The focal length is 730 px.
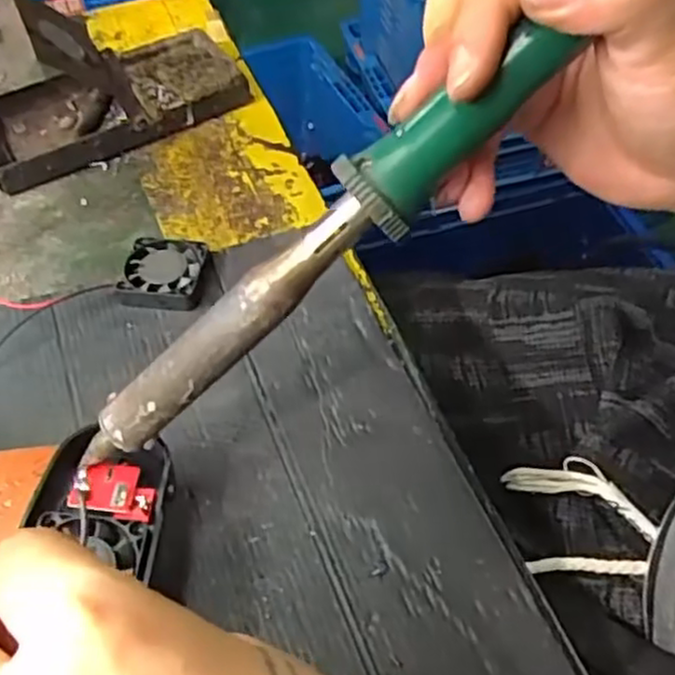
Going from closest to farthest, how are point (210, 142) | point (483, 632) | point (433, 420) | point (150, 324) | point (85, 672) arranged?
point (85, 672) < point (483, 632) < point (433, 420) < point (150, 324) < point (210, 142)

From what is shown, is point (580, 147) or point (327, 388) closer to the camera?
point (580, 147)

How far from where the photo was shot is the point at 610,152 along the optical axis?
273 mm

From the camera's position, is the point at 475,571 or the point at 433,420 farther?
the point at 433,420

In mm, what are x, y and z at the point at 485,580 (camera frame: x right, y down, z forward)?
(56, 93, 277)

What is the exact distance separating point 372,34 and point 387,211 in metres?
1.131

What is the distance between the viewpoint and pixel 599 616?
35.3 cm

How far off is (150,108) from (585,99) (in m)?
0.280

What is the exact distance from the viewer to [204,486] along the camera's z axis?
12.01 inches

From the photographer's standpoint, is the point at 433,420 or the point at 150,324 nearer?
the point at 433,420

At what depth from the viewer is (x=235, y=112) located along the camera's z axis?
0.460 metres

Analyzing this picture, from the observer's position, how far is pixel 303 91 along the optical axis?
4.215ft

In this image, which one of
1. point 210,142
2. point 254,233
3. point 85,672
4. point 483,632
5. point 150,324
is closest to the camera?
point 85,672

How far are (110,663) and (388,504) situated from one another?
0.179 metres

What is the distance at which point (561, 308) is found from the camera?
42.5 cm

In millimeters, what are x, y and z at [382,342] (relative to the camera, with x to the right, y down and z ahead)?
(21, 3, 350)

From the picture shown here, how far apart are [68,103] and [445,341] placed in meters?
0.279

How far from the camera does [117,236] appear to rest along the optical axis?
1.320ft

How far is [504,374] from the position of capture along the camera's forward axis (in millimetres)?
413

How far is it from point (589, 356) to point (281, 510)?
0.683 ft

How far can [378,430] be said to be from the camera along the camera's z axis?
0.320 m

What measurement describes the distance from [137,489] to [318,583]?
0.078m

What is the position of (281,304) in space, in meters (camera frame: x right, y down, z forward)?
(-0.019, -0.011, 0.245)
